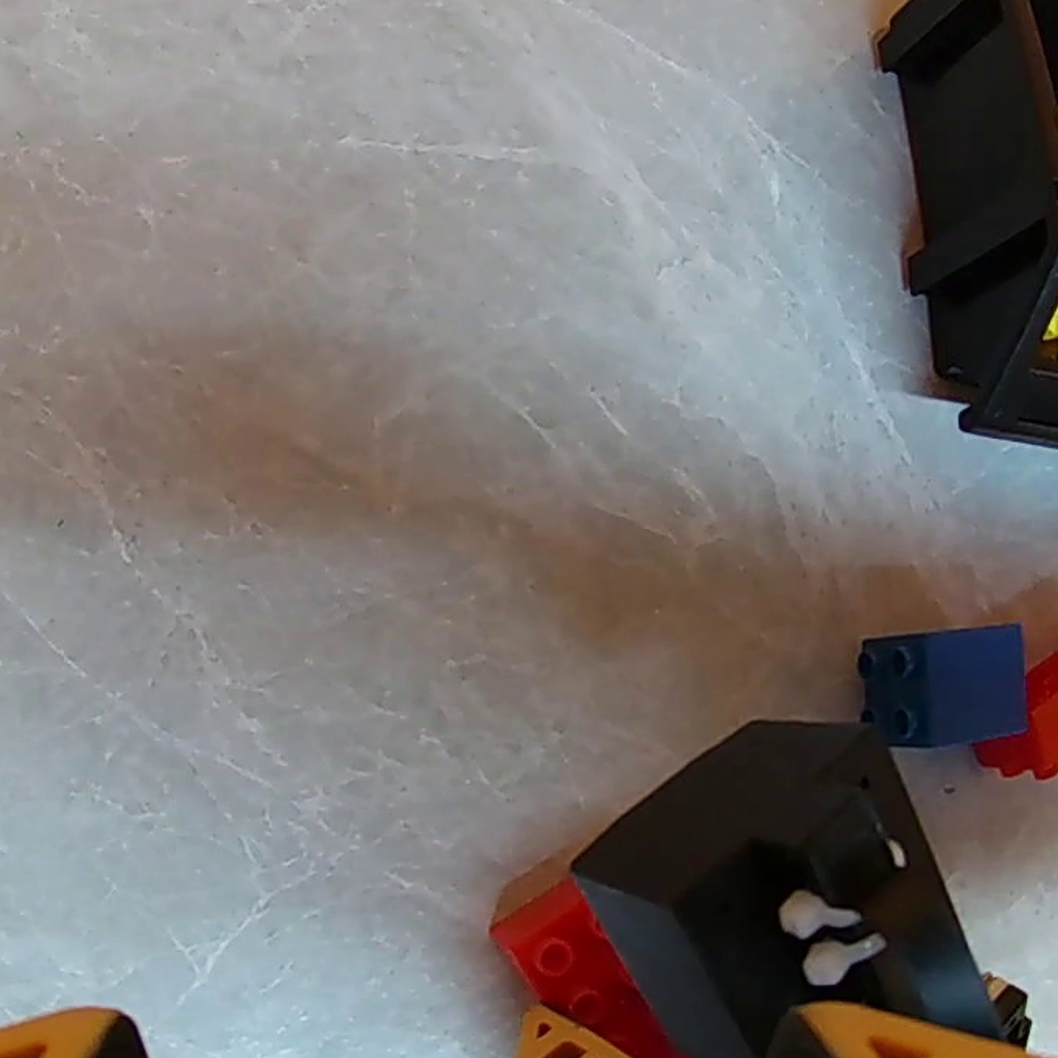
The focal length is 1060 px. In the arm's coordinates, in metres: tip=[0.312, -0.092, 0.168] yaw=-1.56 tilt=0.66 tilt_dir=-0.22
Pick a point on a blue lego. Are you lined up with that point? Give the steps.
Blue lego: at (938, 688)
Going straight down, the gripper lands at: (264, 829)
Gap right in the picture ≈ 0.172 m
Gap up in the picture ≈ 0.030 m
Picture right, in the arm's axes = (cos(yaw), sin(yaw)) = (cos(-1.56), sin(-1.56)) = (0.011, -1.000)
Picture up, in the arm's axes = (-sin(yaw), cos(yaw)) = (1.000, 0.011)
Move = gap right · picture right + gap up · picture up = 0.172 · (0.011, -1.000) + 0.030 · (1.000, 0.011) = (0.032, -0.172) m
New position = tip + move = (0.312, -0.092) + (0.032, -0.172) = (0.344, -0.264) m
Distance to move = √(0.032² + (-0.172)²) = 0.175 m
Lined up (within 0.02 m)? 0.175 ≥ 0.02, so no
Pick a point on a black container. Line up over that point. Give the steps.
Black container: at (1029, 24)
Going straight down, the gripper lands at: (264, 829)
Gap right in the picture ≈ 0.205 m
Gap up in the picture ≈ 0.219 m
Picture right, in the arm's axes = (cos(yaw), sin(yaw)) = (cos(-1.56), sin(-1.56)) = (0.011, -1.000)
Picture up, in the arm's axes = (-sin(yaw), cos(yaw)) = (1.000, 0.011)
Move = gap right · picture right + gap up · picture up = 0.205 · (0.011, -1.000) + 0.219 · (1.000, 0.011) = (0.221, -0.203) m
New position = tip + move = (0.312, -0.092) + (0.221, -0.203) = (0.533, -0.295) m
Distance to move = √(0.221² + (-0.203)²) = 0.300 m
Lined up before the move (within 0.02 m)? 0.300 ≥ 0.02, so no
